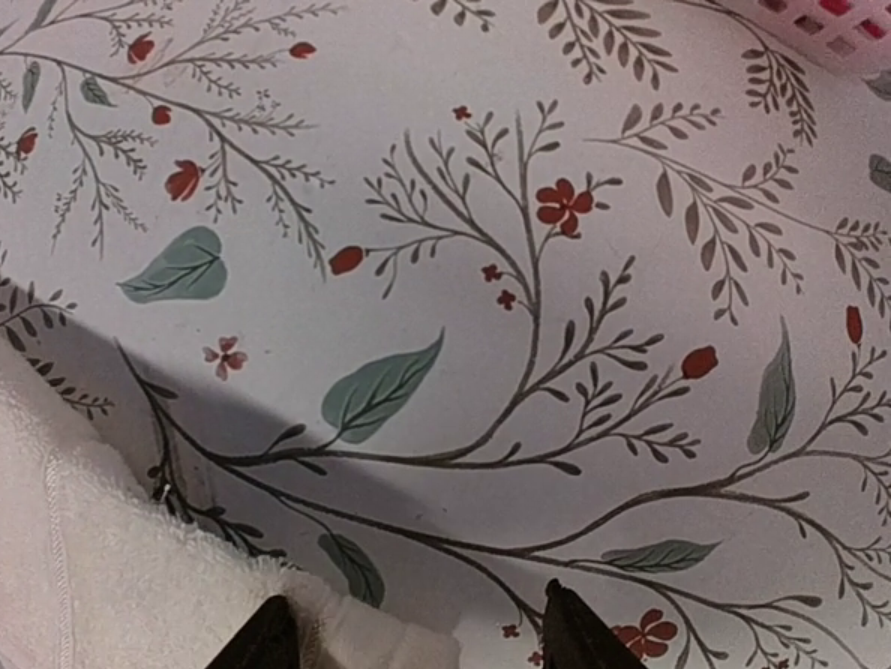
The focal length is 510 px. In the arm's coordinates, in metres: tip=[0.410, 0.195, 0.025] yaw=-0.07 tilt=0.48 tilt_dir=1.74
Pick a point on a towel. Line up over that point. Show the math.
Towel: pixel (108, 599)
Going straight down, the gripper lands at: (430, 582)
Gap right in the picture ~ -0.084 m
Gap up in the picture ~ -0.010 m
Picture right, in the arm's axes = (cos(yaw), sin(yaw)) = (cos(-0.07), sin(-0.07)) = (0.998, -0.070)
Picture up, in the arm's axes = (-sin(yaw), cos(yaw)) = (0.070, 0.998)
Move = gap right * picture right + gap up * picture up = -0.084 * (0.998, -0.070) + (-0.010) * (0.070, 0.998) = (-0.085, -0.004) m
Goal = tip + move = (0.410, 0.195) + (-0.085, -0.004) = (0.325, 0.191) m
Length of the move = sqrt((-0.085)**2 + (-0.004)**2) = 0.085 m
Lined up to begin with (within 0.02 m)? 0.085 >= 0.02, so no
